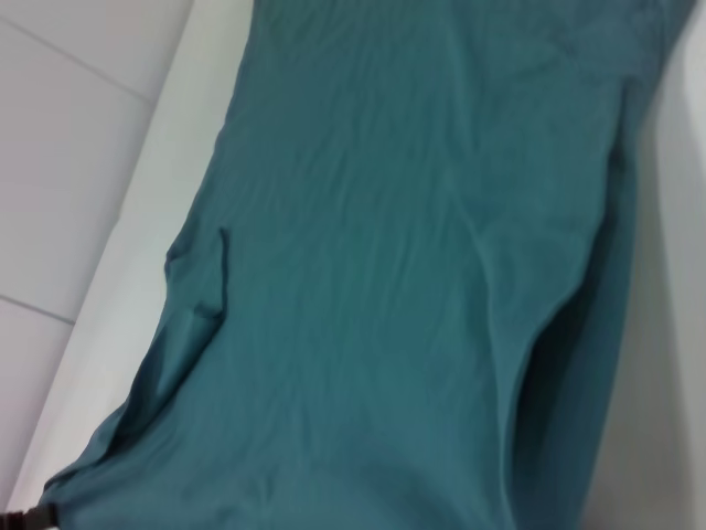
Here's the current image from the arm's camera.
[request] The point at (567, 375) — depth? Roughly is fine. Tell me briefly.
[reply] Roughly 27 cm.
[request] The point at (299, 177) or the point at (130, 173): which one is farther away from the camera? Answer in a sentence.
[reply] The point at (130, 173), it's more distant.
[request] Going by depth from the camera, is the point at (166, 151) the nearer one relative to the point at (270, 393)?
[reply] nope
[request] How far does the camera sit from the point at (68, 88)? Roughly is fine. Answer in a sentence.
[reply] I'd say 101 cm.
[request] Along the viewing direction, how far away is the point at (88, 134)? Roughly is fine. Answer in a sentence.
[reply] The camera is 101 cm from the point at (88, 134).
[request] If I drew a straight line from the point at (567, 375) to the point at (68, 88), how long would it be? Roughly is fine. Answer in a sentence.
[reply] I get 96 cm.
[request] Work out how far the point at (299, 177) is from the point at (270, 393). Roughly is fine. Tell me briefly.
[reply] Roughly 18 cm in a straight line.
